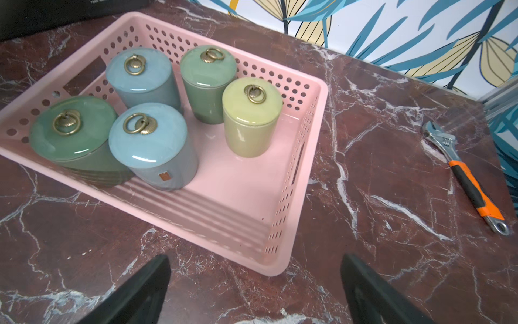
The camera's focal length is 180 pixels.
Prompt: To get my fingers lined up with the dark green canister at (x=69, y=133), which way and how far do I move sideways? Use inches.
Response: Left by 7.4 inches

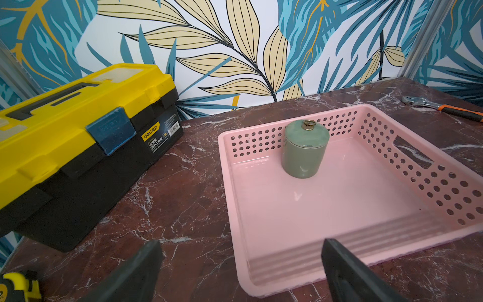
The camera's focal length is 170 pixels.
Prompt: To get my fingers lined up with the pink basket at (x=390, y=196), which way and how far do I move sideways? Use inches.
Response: Right by 10.6 inches

